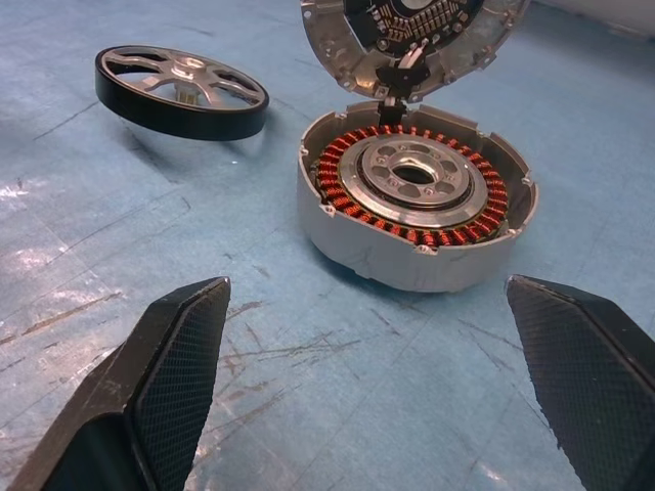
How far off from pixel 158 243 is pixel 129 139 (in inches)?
3.28

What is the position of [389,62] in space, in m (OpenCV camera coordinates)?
(0.030, -0.086, 0.185)

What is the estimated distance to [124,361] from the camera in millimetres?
66

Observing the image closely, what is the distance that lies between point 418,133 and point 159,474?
18.7 centimetres

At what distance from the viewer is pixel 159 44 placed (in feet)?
0.983

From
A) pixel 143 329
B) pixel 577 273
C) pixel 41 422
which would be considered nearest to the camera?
pixel 143 329

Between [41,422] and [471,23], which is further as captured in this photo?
[471,23]

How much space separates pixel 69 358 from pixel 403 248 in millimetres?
121

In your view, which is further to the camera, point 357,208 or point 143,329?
point 357,208

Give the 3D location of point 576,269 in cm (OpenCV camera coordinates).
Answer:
(11.7, 0.9, 18.7)

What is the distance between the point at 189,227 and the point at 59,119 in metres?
0.120

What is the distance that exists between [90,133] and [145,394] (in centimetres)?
21.0

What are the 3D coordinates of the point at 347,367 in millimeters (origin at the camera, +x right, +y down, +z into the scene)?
(8, 43, 146)

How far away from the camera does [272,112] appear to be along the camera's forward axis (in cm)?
25.2

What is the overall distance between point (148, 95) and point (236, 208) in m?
0.067

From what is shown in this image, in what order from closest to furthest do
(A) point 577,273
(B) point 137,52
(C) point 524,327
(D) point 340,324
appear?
(C) point 524,327 < (D) point 340,324 < (A) point 577,273 < (B) point 137,52

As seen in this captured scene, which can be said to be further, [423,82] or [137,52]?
[137,52]

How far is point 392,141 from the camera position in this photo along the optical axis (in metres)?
0.188

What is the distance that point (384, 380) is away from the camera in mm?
144

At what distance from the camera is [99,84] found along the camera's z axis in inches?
7.78

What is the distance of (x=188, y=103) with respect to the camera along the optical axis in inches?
8.26

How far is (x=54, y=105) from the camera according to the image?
23.7 centimetres

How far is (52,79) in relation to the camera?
255 millimetres
